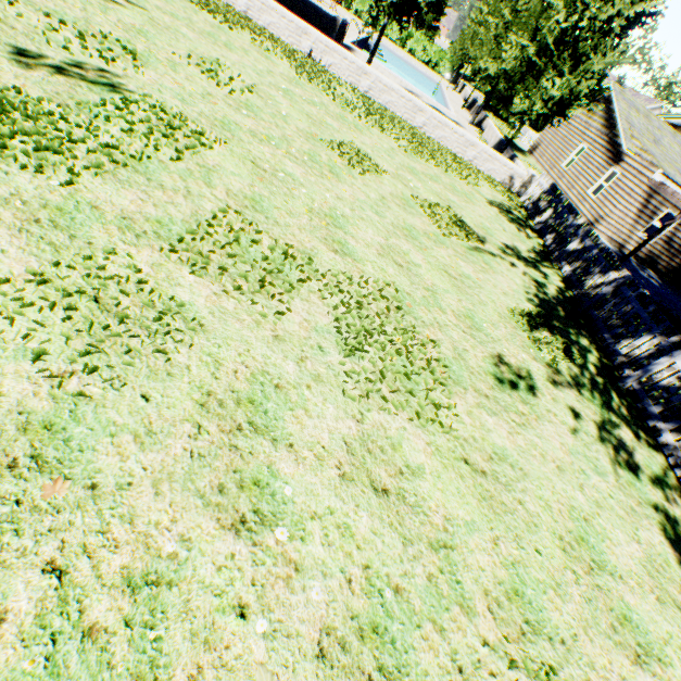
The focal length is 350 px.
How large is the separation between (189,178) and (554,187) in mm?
13044

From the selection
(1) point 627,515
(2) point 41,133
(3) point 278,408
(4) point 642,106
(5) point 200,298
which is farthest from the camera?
(4) point 642,106

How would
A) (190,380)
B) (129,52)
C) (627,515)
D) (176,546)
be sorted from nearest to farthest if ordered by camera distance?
(176,546) < (190,380) < (627,515) < (129,52)

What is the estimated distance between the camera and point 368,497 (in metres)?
3.06

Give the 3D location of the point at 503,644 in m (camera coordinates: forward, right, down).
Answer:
(2.79, 1.31, 2.45)

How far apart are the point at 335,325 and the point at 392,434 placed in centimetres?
148

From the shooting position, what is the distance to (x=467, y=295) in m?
6.53

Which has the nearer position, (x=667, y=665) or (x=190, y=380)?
(x=190, y=380)

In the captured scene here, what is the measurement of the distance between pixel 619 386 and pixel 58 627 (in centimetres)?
900

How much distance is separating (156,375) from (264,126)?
20.8ft

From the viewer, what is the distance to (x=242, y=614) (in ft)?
7.15

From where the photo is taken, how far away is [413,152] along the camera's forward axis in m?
11.4

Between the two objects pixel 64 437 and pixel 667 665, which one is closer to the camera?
pixel 64 437

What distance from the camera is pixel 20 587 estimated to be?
1.84 m

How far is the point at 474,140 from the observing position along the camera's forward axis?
45.9 ft

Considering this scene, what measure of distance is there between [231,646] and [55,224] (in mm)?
3837

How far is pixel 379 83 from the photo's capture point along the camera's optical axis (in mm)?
13244

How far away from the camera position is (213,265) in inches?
157

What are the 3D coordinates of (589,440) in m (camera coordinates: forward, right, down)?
(5.30, 3.81, 1.53)

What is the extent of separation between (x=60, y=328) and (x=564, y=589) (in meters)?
5.13

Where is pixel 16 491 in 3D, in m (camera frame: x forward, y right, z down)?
(2.07, -1.92, 0.89)

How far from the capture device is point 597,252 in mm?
9336

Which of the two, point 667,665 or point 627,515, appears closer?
point 667,665
